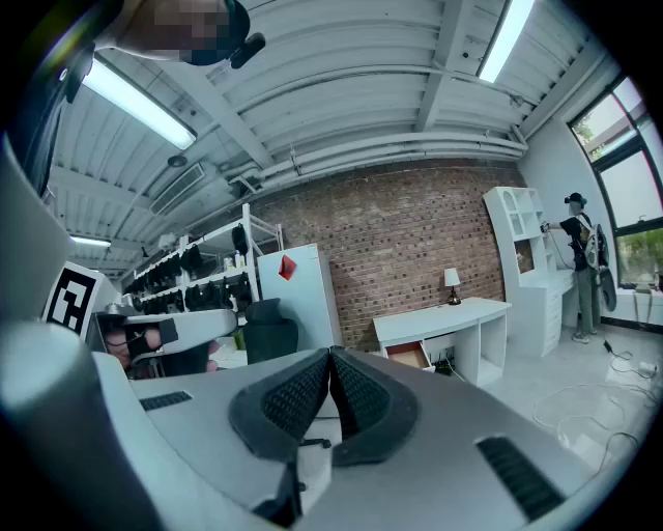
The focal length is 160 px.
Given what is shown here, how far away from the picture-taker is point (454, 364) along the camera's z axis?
129.3 centimetres

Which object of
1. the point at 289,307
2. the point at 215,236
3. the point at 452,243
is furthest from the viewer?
the point at 452,243

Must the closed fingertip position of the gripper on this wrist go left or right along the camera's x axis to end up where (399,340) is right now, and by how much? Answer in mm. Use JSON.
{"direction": "right", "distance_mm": 483}

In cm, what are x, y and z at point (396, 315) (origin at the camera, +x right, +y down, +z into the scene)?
(66.0, 52.5, 153.0)

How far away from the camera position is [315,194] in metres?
1.792

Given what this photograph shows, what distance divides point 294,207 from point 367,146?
3.616 feet

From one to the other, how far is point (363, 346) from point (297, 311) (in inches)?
37.27

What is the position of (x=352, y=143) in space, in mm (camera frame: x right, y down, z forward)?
(194, -1214, 1314)

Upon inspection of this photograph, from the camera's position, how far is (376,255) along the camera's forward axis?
164.2 cm

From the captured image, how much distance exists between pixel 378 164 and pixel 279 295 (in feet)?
6.092

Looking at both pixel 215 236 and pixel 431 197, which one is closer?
pixel 215 236

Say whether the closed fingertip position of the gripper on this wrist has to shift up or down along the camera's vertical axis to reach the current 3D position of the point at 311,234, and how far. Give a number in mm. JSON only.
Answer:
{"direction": "up", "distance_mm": 408}

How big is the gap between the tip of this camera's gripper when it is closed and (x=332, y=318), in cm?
115.4

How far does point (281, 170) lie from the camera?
147.1cm

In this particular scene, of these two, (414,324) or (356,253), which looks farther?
(356,253)

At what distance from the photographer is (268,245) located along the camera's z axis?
1.791 metres

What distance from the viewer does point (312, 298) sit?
1.099m

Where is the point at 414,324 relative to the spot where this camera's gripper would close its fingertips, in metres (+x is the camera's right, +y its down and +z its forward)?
(0.694, 0.438, 1.076)

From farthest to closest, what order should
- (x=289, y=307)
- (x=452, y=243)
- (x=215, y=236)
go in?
(x=452, y=243) > (x=215, y=236) > (x=289, y=307)

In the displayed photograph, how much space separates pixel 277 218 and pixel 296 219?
10.67 inches

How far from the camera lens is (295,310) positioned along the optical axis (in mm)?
1108

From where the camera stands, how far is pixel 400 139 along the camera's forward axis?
126.4 cm

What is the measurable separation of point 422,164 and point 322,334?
2224mm

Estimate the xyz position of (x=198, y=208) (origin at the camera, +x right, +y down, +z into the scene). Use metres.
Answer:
(-1.915, -0.807, 1.737)

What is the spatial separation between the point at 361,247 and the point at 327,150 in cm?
106.3

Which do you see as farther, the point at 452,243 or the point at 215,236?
the point at 452,243

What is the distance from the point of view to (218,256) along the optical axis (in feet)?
6.086
